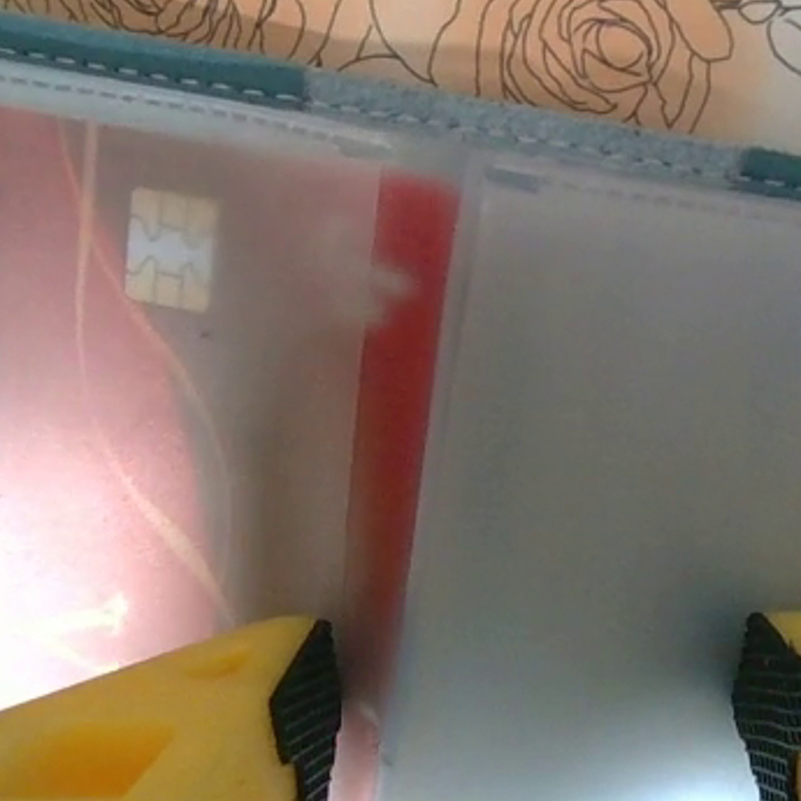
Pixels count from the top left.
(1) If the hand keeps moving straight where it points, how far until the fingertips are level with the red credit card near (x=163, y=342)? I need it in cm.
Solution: Looks like 0.6 centimetres.
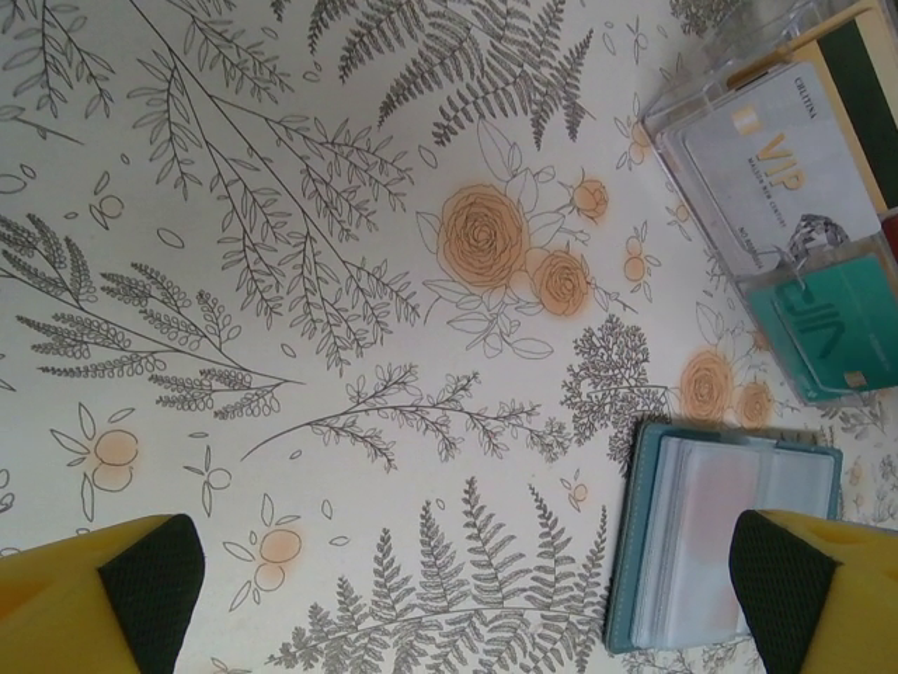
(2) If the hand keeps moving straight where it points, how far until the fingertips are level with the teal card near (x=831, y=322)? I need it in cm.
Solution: Looks like 18.1 centimetres.
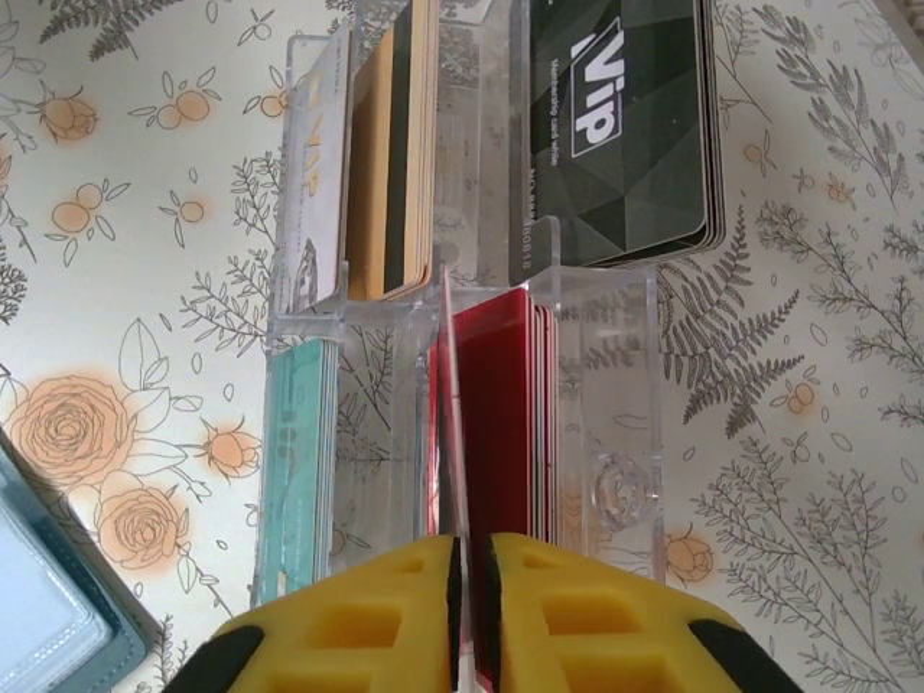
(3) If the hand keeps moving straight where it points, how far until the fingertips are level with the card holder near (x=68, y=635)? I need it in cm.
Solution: Looks like 5.2 centimetres.
